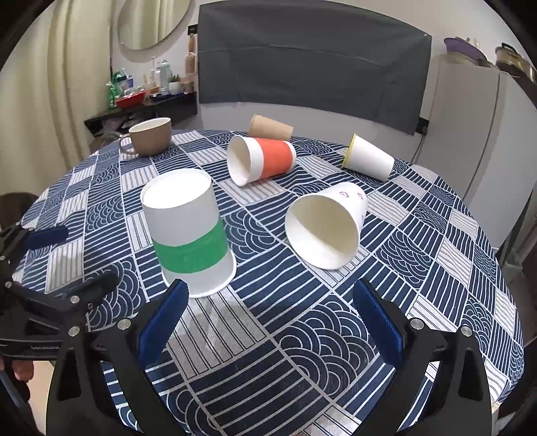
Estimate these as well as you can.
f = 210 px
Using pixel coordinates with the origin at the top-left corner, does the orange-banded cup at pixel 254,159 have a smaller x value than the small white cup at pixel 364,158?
Yes
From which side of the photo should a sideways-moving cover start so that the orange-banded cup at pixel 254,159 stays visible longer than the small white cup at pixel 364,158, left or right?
Right
